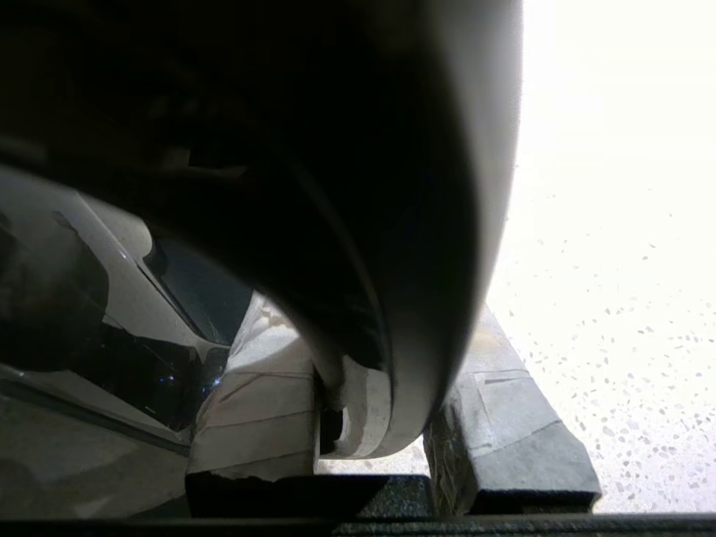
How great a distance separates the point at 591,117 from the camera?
0.992 feet

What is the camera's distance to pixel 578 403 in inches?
9.09

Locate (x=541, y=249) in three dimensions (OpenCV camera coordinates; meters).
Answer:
(0.097, -0.010, 0.264)

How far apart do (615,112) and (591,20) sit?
0.267ft

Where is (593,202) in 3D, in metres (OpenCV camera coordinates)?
(0.130, -0.037, 0.277)

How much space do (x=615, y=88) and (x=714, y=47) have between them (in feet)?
0.26

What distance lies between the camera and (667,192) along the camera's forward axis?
0.28 meters

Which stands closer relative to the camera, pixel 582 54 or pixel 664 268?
pixel 664 268

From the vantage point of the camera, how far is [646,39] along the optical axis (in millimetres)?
333

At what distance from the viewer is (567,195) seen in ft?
0.92

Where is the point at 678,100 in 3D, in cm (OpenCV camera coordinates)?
(19.6, -10.4, 31.0)

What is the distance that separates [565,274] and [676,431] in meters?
0.09

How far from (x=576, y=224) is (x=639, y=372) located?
0.08 metres

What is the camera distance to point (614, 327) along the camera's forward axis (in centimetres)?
24.7

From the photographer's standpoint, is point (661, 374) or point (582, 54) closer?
point (661, 374)

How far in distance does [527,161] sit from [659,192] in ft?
0.24

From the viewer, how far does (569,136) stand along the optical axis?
296mm

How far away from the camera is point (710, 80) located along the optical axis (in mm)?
316

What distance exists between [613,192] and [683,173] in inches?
1.76

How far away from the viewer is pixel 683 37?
333mm

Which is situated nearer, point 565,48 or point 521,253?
point 521,253
